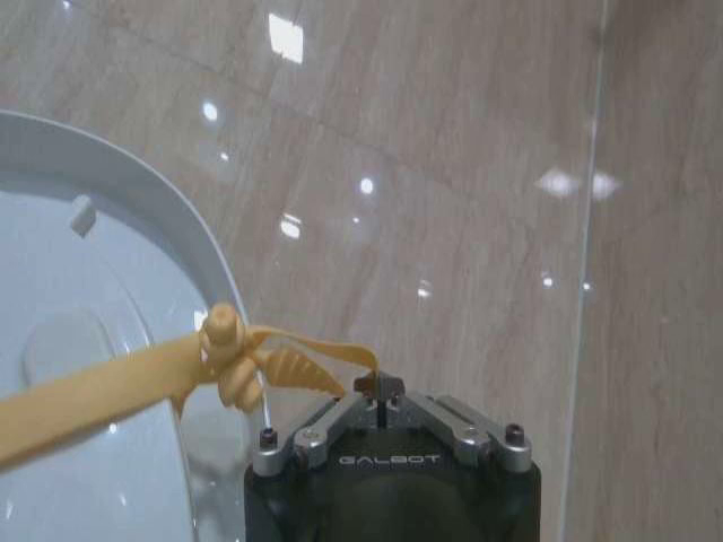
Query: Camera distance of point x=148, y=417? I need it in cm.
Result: Approx. 14.4 centimetres.
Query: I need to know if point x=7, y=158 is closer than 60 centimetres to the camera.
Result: Yes.
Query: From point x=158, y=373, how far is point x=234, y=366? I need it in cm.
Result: Approx. 3.1 centimetres.
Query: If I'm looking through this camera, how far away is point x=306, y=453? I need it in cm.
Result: Approx. 13.0 centimetres.
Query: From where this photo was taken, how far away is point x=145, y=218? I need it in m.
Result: Approx. 0.225 metres.
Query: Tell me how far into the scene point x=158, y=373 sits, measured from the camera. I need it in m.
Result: Approx. 0.149 metres.
